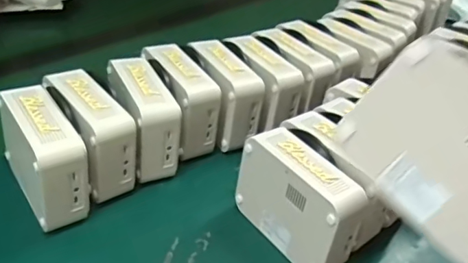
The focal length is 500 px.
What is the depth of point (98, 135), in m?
0.503
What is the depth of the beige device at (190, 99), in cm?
60.1
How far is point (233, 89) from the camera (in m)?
0.595
